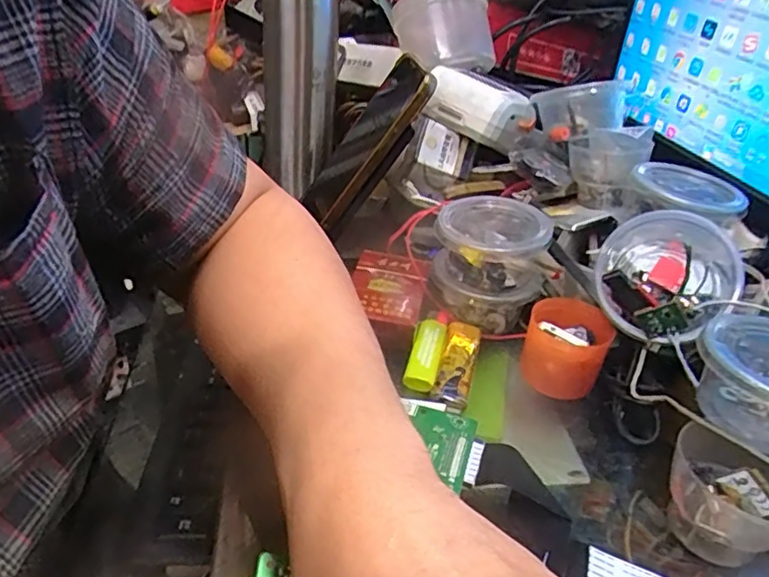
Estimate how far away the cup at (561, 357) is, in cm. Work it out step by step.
Endpoints: (583, 300), (542, 394)
Actual span ≈ 6.7 cm
Span in the image = √((583 - 542)² + (394 - 300)²) = 103 px
Focal length ≈ 600 px
Distance from the camera = focal length × actual span / span in the image = 600 × 6.7 / 103 = 39.0 cm
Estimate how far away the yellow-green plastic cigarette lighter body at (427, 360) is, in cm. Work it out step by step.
Endpoints: (435, 319), (415, 391)
Actual span ≈ 4.9 cm
Span in the image = √((435 - 415)² + (391 - 319)²) = 75 px
Distance from the camera = focal length × actual span / span in the image = 600 × 4.9 / 75 = 39.2 cm
